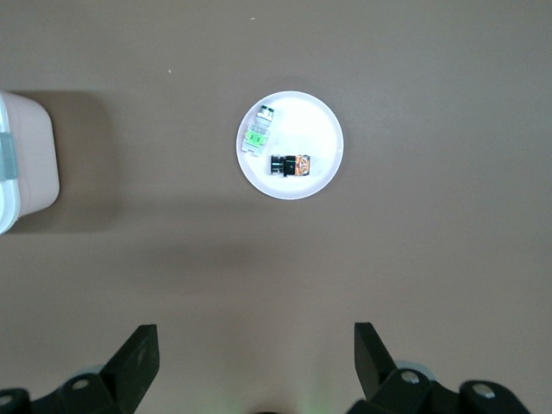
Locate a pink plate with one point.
This image doesn't seem to have a pink plate in it.
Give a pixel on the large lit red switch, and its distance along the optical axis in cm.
I can't see the large lit red switch here.
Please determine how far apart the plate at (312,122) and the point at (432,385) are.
52.0 cm
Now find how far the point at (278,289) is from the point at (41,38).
60.9 cm
